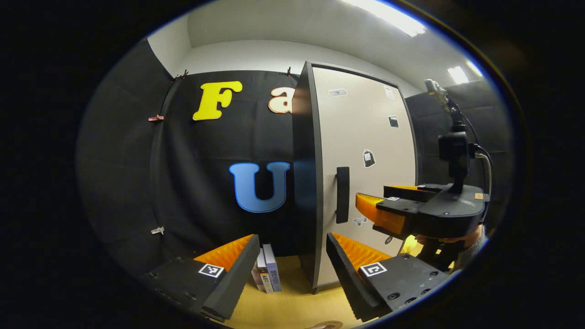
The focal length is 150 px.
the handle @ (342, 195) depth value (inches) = 11.9
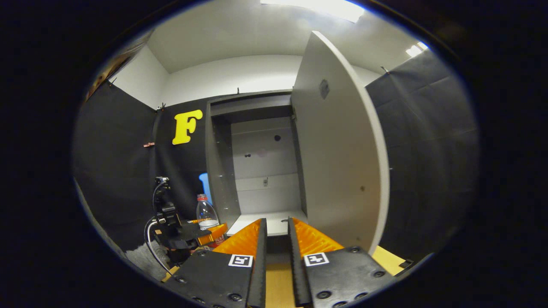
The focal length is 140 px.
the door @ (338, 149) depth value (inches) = 8.2
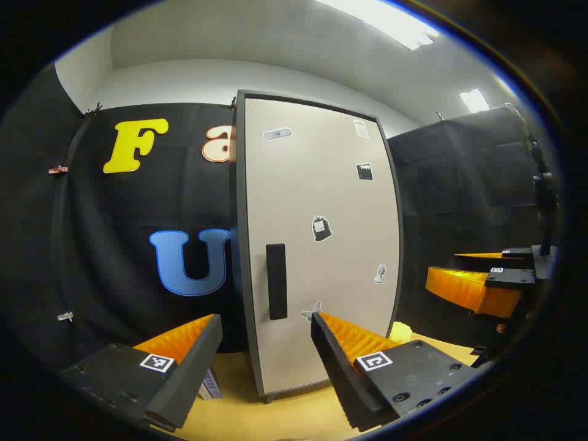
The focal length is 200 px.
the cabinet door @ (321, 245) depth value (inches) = 13.7
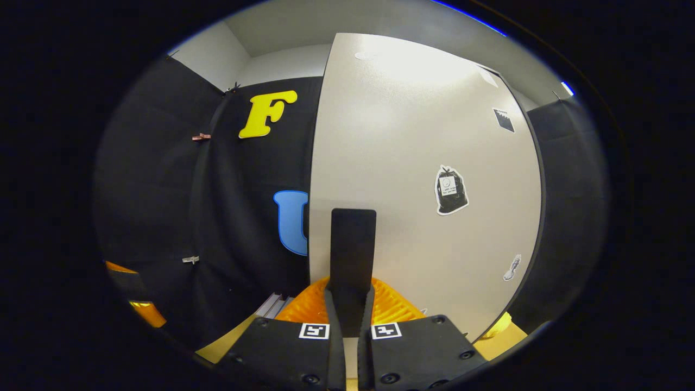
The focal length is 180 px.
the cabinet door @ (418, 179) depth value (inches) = 6.0
